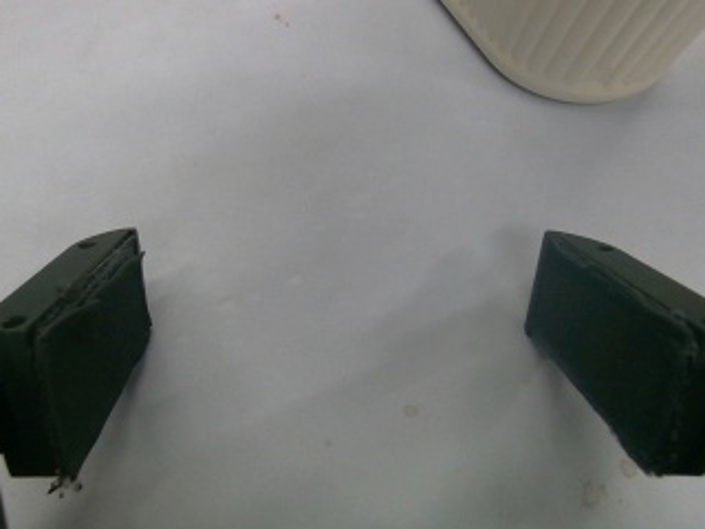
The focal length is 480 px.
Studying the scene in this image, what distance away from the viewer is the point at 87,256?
0.269 feet

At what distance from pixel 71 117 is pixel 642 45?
177mm

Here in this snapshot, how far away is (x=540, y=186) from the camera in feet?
0.506

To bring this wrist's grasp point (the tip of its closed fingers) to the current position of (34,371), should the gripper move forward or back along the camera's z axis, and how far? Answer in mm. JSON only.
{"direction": "back", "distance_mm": 51}

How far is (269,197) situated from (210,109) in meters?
0.039

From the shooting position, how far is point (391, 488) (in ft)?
0.368

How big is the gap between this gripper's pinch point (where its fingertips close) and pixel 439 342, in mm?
31

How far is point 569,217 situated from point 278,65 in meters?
0.107

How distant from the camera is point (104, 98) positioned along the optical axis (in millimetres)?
146

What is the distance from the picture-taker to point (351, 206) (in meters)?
0.143

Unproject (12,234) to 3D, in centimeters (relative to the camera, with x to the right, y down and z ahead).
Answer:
(-9.5, -0.8, 12.4)

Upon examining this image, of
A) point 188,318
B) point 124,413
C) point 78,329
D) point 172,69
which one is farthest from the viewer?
point 172,69

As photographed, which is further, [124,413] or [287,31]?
[287,31]

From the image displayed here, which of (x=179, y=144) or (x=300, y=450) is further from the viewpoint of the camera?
(x=179, y=144)

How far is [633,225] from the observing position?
0.499ft

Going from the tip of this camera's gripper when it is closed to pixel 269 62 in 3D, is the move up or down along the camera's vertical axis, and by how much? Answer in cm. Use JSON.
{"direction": "up", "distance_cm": 7.6}

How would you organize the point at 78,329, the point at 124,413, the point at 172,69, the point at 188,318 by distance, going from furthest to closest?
the point at 172,69, the point at 188,318, the point at 124,413, the point at 78,329

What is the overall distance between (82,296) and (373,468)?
7.6 centimetres

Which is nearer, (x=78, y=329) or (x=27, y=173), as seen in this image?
(x=78, y=329)

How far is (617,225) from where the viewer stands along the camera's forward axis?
0.152m

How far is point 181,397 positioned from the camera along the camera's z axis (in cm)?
11.5

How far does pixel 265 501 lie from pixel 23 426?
2.34 inches

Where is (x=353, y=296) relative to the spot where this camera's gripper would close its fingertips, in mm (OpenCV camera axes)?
(0, 2, 18)

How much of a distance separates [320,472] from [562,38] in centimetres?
14.8

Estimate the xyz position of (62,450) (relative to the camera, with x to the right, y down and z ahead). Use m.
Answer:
(-0.044, 0.028, 0.067)

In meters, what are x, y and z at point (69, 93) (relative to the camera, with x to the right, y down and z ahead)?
(-0.092, -0.055, 0.145)

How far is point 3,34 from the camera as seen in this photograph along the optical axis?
15.3 cm
